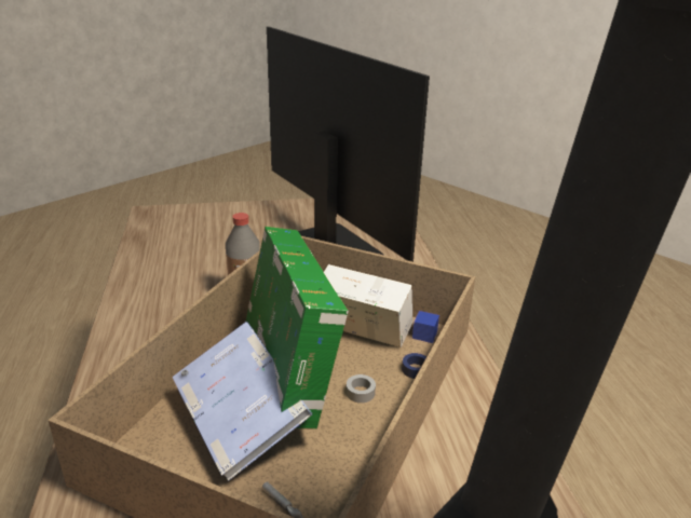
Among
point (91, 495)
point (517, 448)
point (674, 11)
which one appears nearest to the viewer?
point (674, 11)

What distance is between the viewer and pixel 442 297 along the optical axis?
116.4cm

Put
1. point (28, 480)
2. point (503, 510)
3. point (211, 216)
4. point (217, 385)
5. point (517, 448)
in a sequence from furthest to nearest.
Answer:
point (28, 480)
point (211, 216)
point (217, 385)
point (503, 510)
point (517, 448)

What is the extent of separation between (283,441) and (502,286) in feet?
6.325

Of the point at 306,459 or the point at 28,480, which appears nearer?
the point at 306,459

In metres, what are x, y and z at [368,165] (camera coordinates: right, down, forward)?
(0.046, -0.186, 1.230)

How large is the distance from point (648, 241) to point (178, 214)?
52.72 inches

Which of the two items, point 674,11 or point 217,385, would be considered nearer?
point 674,11

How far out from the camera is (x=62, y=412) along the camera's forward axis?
0.795 metres

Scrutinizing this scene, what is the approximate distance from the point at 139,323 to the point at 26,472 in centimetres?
89.0

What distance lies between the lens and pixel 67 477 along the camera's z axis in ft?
2.720

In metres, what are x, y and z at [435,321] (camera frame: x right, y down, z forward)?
(0.165, 0.114, 1.134)

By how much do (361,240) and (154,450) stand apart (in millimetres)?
737

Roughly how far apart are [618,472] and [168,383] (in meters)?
1.392

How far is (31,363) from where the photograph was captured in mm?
2153

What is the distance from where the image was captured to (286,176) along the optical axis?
1545 mm

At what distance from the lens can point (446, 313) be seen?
1176mm

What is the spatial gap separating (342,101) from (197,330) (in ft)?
1.783

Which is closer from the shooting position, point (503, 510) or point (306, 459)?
point (503, 510)

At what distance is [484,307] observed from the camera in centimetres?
253.2

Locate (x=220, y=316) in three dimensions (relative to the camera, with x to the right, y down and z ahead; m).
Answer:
(-0.222, 0.103, 1.101)

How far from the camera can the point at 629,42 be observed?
38.5 cm

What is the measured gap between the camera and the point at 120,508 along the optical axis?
805mm
